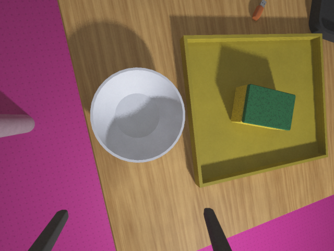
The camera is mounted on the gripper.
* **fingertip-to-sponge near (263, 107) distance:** 0.24 metres
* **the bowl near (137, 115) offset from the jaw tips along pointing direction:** 0.17 metres
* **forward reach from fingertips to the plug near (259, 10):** 0.25 metres
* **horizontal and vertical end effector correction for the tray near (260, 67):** 0.18 metres right, 0.06 metres up
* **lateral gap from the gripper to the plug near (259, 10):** 0.17 metres right
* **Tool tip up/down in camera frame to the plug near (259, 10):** up
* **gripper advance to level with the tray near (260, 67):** 0.24 metres
